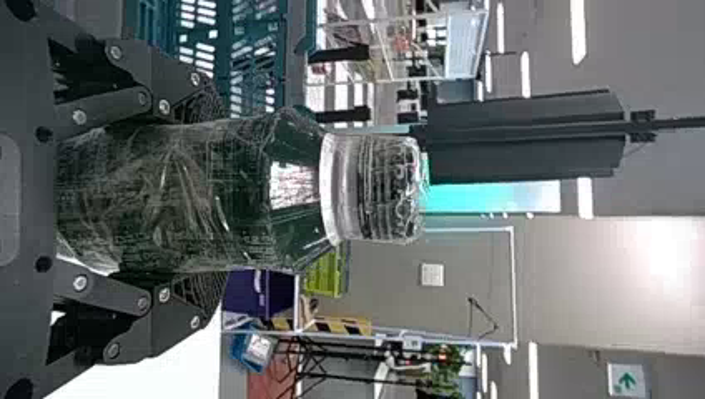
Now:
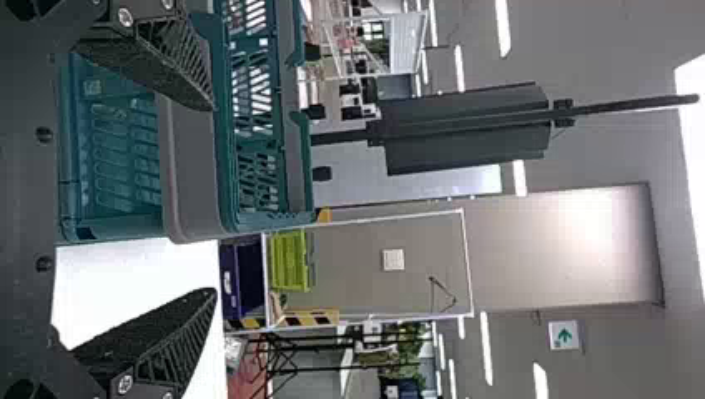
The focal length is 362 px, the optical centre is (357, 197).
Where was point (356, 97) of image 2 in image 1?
[414, 102]
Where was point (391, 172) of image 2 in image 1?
[435, 180]
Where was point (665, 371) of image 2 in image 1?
out of view
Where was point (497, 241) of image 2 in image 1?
[552, 267]
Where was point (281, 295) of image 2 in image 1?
[312, 299]
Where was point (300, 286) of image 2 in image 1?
[331, 292]
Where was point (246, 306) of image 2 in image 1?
[275, 306]
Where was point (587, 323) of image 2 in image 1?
[656, 369]
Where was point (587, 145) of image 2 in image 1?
[672, 166]
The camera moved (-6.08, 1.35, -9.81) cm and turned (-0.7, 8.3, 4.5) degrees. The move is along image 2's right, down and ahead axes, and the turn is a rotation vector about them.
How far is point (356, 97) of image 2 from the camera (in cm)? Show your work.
In image 1: (414, 102)
Lens distortion: small
Corrected for the turn = (414, 102) rotated by (0.7, -8.3, -4.5) degrees = (354, 96)
Parallax in x = 354 - 356 = -2 px, too small to triangulate
Depth by eye ~ 827.0 cm
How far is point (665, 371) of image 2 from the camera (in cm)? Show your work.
In image 1: out of view, so can't triangulate
Depth by eye ~ 199.2 cm
